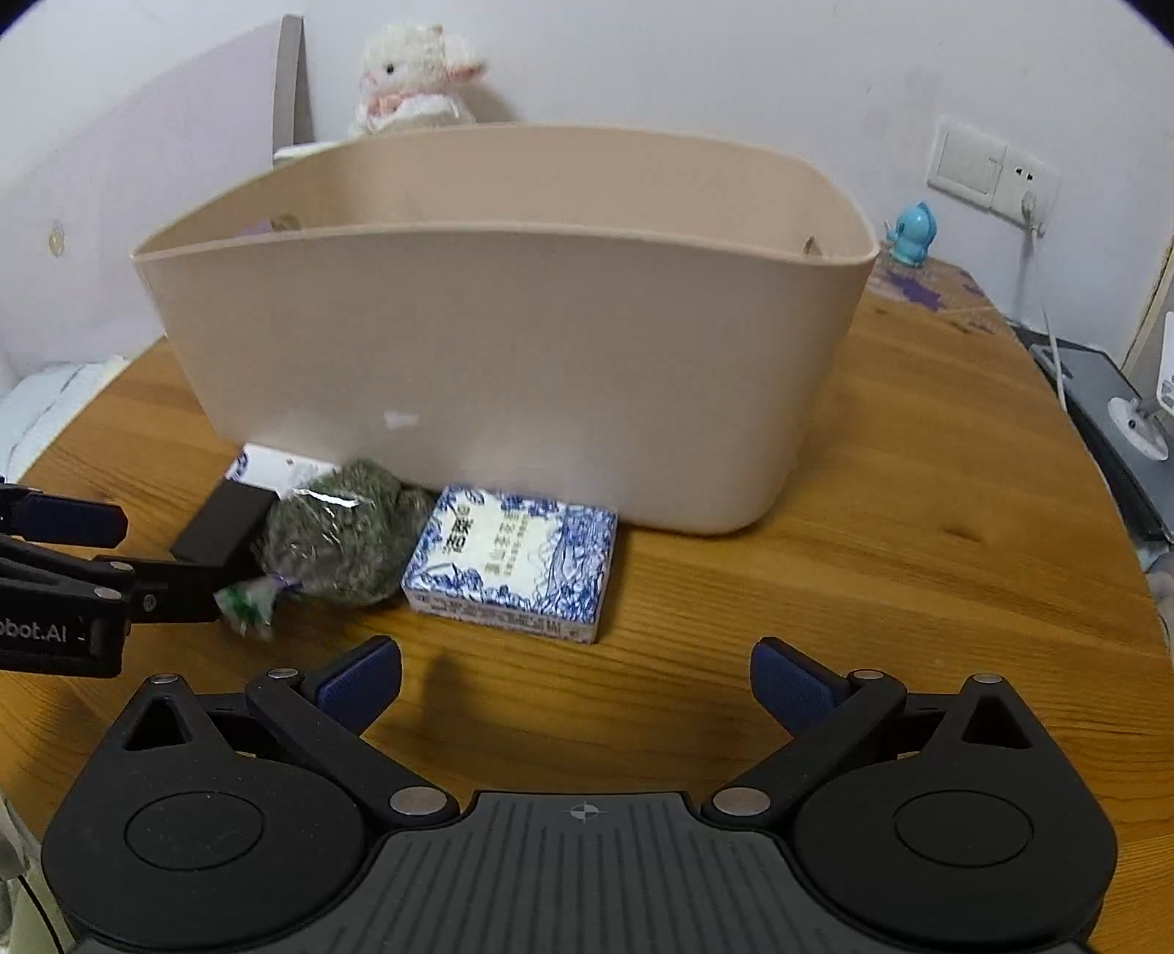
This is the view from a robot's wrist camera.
(1) If someone wrongly assumed the white plush lamb near x=413, y=67 and the blue-patterned packet near x=511, y=561 were equally far from the camera, would they underestimate or overestimate how big the blue-patterned packet near x=511, y=561 is compared with the white plush lamb near x=413, y=67?
Solution: overestimate
(2) If a portrait-mode effect kept the foreground crisp and blurred the background, which of the white plush lamb near x=413, y=67 or the blue-patterned packet near x=511, y=561 would end up sharper?
Solution: the blue-patterned packet
(3) Scanning this photo from top to bottom, which do you reach first, the blue-patterned packet near x=511, y=561 or the white plush lamb near x=413, y=67?
Solution: the white plush lamb
(4) If objects in the photo were listed from top to bottom, which of the blue-patterned packet near x=511, y=561 or the white plush lamb near x=413, y=67 would come later?
Solution: the blue-patterned packet
